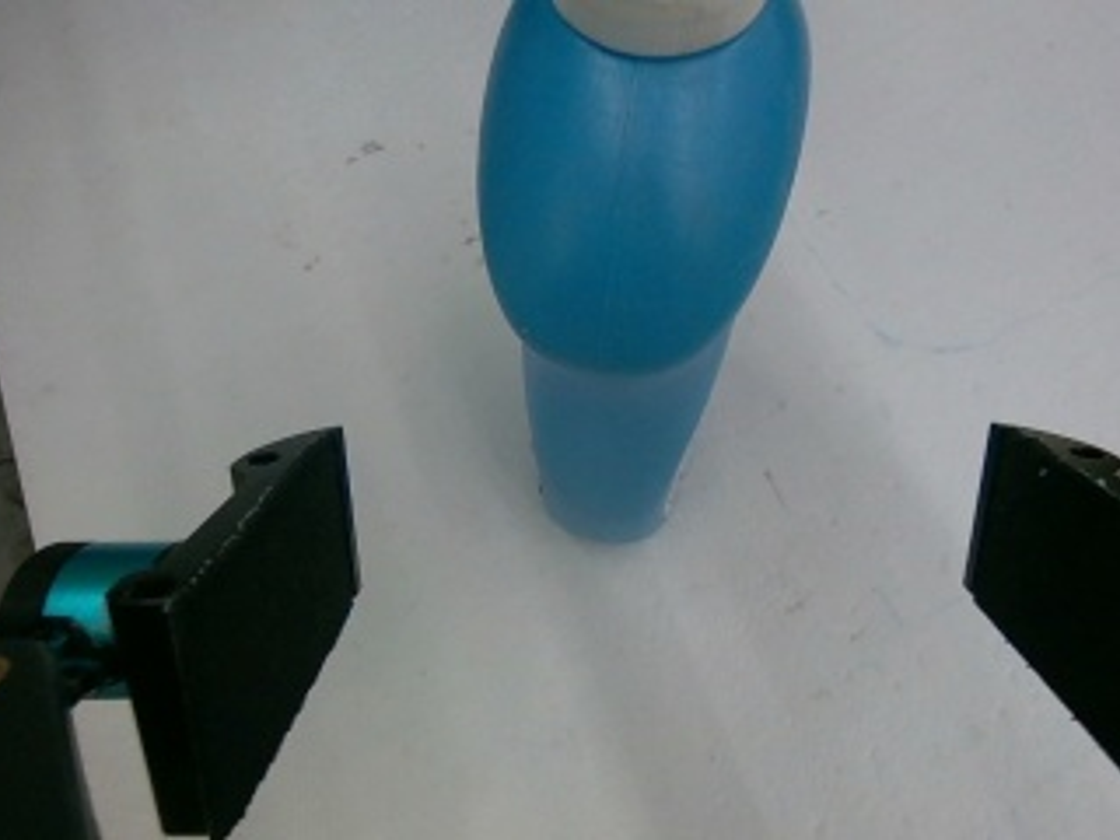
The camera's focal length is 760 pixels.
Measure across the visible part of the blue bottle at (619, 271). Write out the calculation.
Physical size ≈ 4.1 cm
Opposite edges: (491, 271), (757, 271)
Size in pixels = 757 - 491 = 266 px
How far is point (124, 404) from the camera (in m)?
0.278
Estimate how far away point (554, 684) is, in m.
0.239
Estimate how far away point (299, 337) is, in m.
0.286
